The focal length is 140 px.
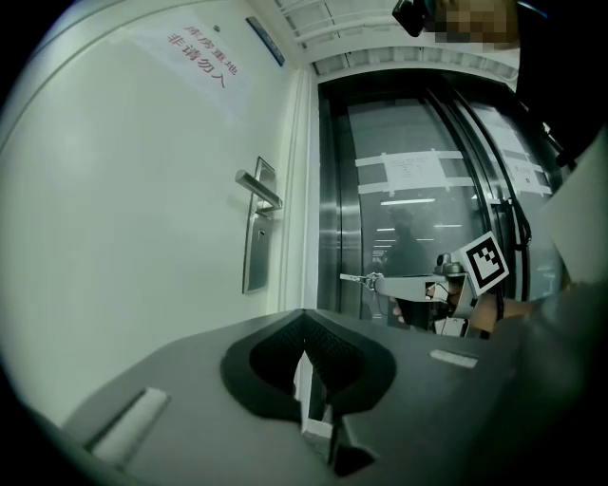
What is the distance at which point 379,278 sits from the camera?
0.664 feet

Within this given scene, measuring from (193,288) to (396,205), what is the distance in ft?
2.654

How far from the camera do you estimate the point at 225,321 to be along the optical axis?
0.234 m

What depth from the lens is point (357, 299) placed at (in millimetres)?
631

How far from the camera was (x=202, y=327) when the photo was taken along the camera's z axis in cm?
19.0

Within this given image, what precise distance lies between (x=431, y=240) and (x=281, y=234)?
2.204 feet

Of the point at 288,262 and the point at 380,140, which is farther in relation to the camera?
the point at 380,140

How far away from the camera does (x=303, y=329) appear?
97 mm

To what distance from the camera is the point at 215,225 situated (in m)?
0.229

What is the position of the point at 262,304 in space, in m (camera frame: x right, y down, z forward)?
(-0.102, 0.157, 0.330)

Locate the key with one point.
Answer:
[358,279]

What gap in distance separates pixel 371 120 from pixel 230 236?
1101mm

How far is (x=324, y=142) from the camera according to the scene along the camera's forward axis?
0.702 meters

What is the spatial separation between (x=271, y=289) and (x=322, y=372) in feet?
0.946

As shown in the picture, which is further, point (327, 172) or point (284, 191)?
point (327, 172)

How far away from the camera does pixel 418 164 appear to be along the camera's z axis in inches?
23.20

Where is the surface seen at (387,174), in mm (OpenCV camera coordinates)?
(445, -357, 659)

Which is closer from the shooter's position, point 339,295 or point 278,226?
point 278,226
